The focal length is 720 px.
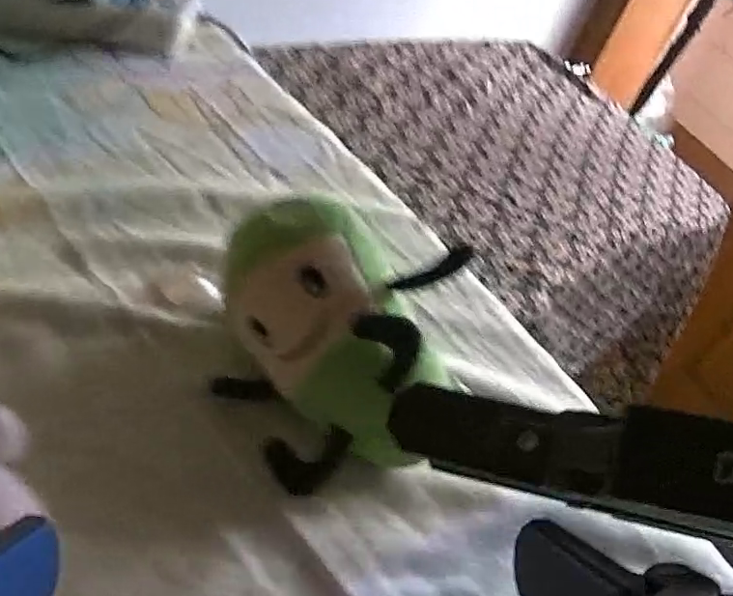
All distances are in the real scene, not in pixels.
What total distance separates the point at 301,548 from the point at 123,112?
1.008 feet

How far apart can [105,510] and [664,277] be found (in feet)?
2.801

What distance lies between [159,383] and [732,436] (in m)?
0.240

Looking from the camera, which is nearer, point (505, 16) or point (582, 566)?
point (582, 566)

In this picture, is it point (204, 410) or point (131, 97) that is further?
point (131, 97)

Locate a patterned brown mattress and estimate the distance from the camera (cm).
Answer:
(495, 162), 81.4 cm

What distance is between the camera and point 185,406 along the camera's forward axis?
30.2cm

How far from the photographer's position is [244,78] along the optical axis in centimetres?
51.5

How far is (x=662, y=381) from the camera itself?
1.425 meters

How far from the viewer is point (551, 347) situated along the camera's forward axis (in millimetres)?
805

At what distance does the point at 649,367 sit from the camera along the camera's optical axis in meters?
1.097

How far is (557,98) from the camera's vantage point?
1.039 meters

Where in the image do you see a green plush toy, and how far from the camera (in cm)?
[331, 336], 28.1 cm

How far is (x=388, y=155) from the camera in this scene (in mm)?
743

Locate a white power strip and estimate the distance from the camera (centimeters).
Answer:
(99,8), 47.4 centimeters

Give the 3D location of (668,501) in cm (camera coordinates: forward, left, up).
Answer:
(13.9, -6.5, -4.2)

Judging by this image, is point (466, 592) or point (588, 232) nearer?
point (466, 592)

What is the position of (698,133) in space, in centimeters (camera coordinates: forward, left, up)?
(224.3, -114.1, 57.1)

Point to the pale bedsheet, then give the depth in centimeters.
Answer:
(119, 307), 32.6 centimeters

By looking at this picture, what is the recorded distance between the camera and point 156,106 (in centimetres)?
45.7

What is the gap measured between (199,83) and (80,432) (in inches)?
11.89
